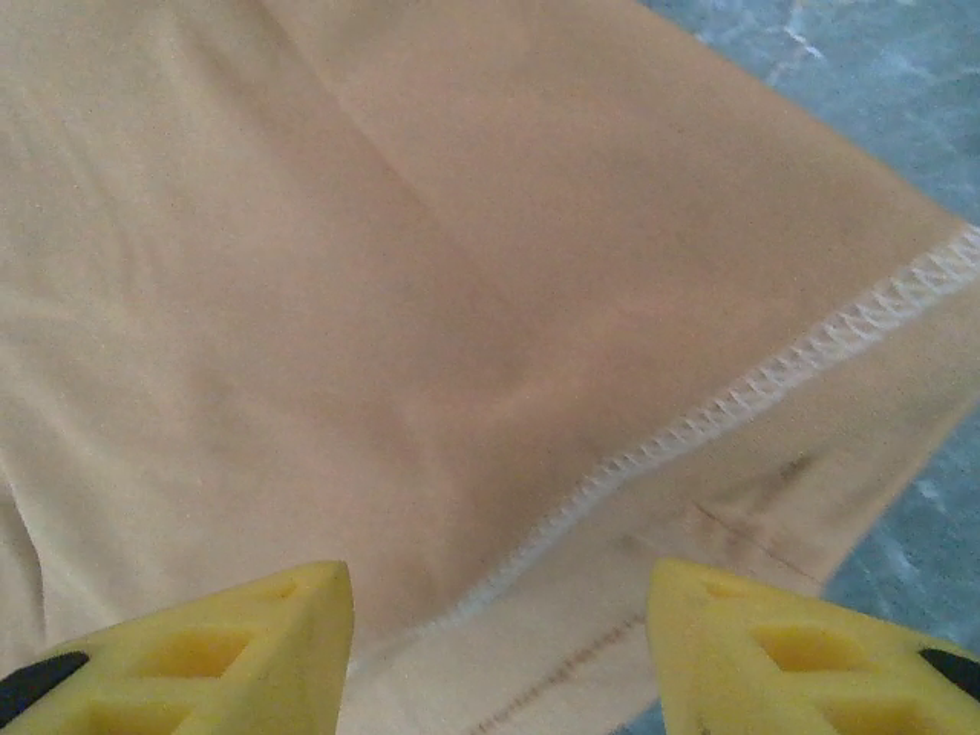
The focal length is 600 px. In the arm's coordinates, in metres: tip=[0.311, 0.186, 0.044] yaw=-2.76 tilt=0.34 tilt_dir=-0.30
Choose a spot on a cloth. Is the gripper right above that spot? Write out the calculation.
Cloth: pixel (492, 305)
Where the gripper would land: (530, 517)
Error right in the picture ≈ -0.008 m
Error up in the picture ≈ 0.040 m
Picture right, in the arm's axes = (cos(yaw), sin(yaw)) = (cos(-2.76), sin(-2.76)) = (-0.928, -0.372)
Picture up, in the arm's axes = (-sin(yaw), cos(yaw)) = (0.372, -0.928)
Move = error right · picture right + error up · picture up = -0.008 · (-0.928, -0.372) + 0.040 · (0.372, -0.928) = (0.022, -0.034) m
Goal = tip + move = (0.311, 0.186) + (0.022, -0.034) = (0.333, 0.152) m
Distance to move = √(0.022² + (-0.034)²) = 0.040 m
Lined up (within 0.02 m)? 0.040 ≥ 0.02, so no
